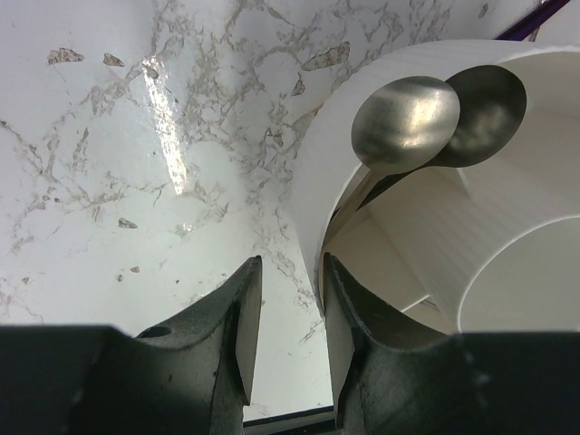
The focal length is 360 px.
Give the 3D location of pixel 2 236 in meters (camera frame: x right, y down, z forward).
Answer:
(-0.169, 0.010, 0.203)

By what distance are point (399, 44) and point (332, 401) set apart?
0.300 meters

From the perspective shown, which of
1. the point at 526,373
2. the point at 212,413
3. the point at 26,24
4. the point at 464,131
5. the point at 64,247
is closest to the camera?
the point at 526,373

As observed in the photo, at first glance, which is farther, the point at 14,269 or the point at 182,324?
the point at 14,269

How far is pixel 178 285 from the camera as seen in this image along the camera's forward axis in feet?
0.784

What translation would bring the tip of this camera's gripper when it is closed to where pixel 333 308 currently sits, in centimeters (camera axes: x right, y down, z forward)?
(1.4, 1.0, -3.7)

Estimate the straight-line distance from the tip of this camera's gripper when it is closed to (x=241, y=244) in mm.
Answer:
88

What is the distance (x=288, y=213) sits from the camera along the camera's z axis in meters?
0.225

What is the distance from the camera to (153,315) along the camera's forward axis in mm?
248

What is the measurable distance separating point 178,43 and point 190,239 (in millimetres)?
112

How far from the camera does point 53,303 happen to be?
23.0cm

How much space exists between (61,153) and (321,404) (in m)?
0.293

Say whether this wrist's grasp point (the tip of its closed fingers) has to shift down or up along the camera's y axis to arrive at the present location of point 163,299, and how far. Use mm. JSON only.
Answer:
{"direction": "down", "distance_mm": 37}

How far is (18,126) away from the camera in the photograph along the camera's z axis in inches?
6.97

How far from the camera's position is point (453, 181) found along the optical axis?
0.161 metres

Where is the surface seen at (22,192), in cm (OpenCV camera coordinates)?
(-15.0, -1.4, 19.3)

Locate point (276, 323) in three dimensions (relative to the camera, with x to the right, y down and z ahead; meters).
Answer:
(-0.014, 0.080, 0.270)

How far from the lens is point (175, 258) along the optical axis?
0.228 metres

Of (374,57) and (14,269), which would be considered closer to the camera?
(374,57)

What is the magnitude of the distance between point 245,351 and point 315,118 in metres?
0.131

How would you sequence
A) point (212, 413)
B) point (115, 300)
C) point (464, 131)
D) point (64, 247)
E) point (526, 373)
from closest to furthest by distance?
point (526, 373) → point (212, 413) → point (464, 131) → point (64, 247) → point (115, 300)

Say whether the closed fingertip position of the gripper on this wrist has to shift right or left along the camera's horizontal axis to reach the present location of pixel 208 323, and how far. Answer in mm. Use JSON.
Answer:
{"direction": "left", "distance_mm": 18}

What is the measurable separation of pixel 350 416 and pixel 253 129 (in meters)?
0.153

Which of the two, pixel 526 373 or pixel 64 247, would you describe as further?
pixel 64 247

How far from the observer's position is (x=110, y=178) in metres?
0.197

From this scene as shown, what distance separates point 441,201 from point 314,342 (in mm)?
172

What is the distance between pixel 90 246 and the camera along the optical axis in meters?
0.215
